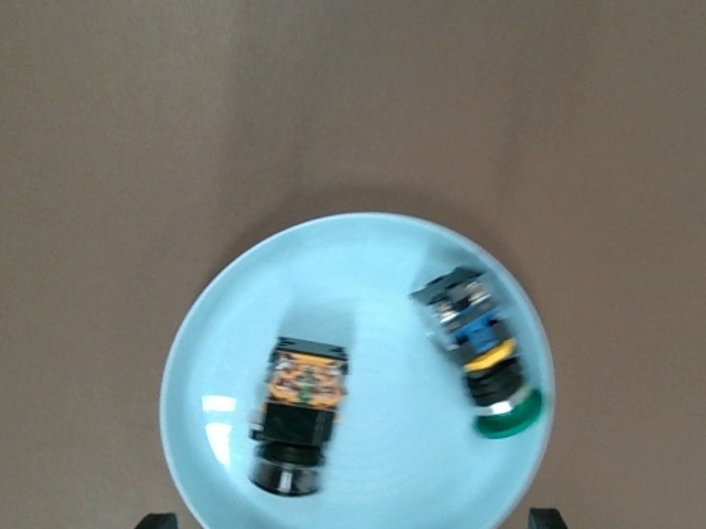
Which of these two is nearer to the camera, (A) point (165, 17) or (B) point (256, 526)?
(A) point (165, 17)

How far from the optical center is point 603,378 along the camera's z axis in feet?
0.99

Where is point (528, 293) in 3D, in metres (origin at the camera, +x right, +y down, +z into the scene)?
(0.089, 0.015, 0.293)

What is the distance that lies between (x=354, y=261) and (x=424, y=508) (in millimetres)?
135

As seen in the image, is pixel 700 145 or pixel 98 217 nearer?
pixel 98 217

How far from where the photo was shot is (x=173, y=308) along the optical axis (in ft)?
0.91

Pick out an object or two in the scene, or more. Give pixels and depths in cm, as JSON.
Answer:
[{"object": "green-capped switch", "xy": [484, 355], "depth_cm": 25.8}]

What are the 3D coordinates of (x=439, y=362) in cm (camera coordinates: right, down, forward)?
(4.3, 4.9, 29.1)

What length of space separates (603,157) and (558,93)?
0.04 m

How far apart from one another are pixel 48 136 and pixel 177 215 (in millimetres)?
62

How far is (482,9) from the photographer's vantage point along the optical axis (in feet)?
0.91

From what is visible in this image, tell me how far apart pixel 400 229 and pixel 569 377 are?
4.78 inches

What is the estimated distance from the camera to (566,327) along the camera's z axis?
0.975 ft

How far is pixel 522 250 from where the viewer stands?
291 millimetres

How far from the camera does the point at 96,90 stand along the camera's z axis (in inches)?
10.44

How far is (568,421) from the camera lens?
302 millimetres

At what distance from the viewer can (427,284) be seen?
0.28 m
